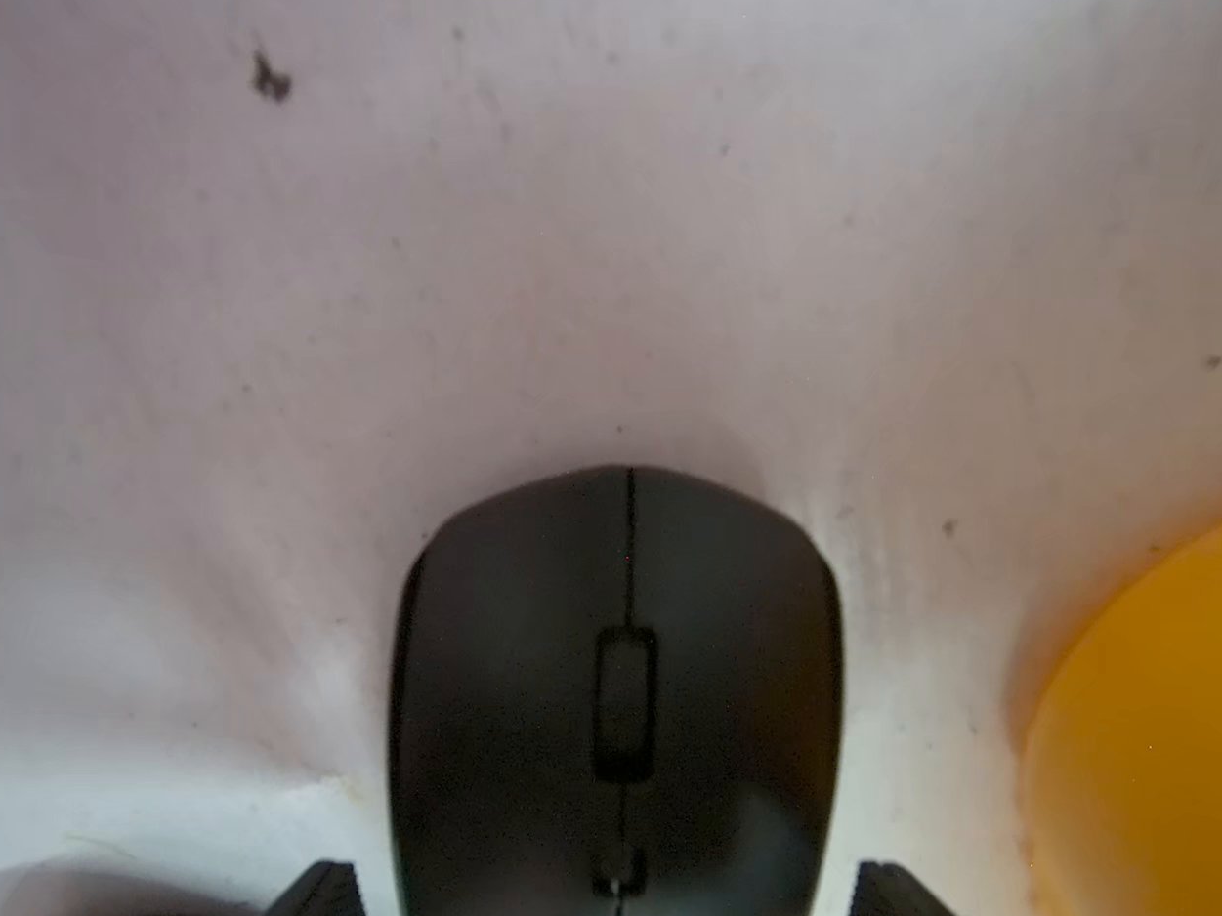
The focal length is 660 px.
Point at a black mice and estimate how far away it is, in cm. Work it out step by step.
Pixel: (613, 693)
Edge pixels: (390, 764), (834, 782)
Size in the image = √((834 - 390)² + (782 - 764)²) = 444 px
Actual size ≈ 5.6 cm
Depth = focal length · actual size / size in the image = 660 · 5.6 / 444 = 8.3 cm
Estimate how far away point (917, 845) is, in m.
0.122
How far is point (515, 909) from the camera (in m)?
0.084
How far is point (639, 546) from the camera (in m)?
0.073
